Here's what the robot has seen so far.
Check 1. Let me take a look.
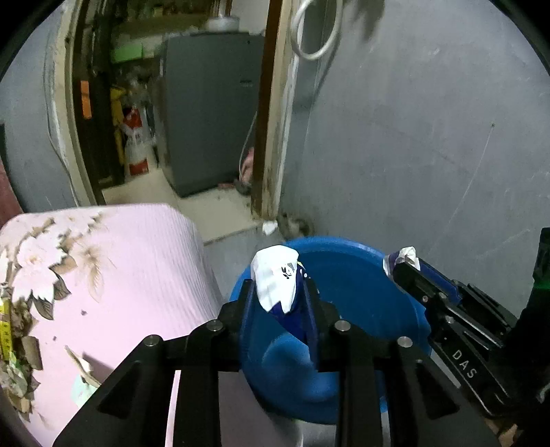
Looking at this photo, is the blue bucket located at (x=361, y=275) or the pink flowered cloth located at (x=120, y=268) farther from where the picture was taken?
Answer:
the blue bucket
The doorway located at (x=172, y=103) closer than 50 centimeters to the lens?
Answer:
no
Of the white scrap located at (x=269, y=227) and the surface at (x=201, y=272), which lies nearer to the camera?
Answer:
the surface at (x=201, y=272)
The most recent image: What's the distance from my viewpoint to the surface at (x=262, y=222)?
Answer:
roughly 97.9 centimeters
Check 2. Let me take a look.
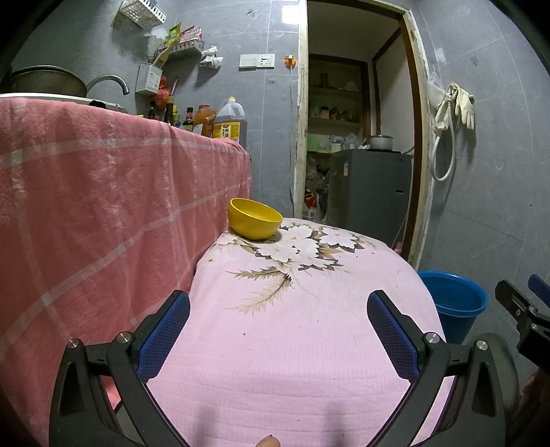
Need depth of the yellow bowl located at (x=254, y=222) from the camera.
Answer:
roughly 46.6 centimeters
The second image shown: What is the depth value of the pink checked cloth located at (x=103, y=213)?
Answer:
roughly 14.5 centimeters
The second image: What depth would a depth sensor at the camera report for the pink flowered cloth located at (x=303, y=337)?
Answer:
roughly 22.5 centimeters
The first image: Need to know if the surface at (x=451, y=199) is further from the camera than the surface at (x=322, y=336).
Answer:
yes
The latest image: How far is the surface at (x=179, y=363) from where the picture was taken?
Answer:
roughly 17.0 centimeters
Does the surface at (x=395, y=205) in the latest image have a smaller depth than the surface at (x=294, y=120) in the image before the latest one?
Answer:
no
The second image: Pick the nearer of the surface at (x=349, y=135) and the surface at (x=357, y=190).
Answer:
the surface at (x=357, y=190)
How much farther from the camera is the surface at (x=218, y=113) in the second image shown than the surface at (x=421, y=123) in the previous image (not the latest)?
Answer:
36.2 centimeters
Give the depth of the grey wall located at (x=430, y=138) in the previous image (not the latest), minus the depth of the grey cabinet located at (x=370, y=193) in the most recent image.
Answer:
-91.5 centimeters
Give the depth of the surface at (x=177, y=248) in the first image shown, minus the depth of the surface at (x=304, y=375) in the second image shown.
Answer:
3.7 centimeters
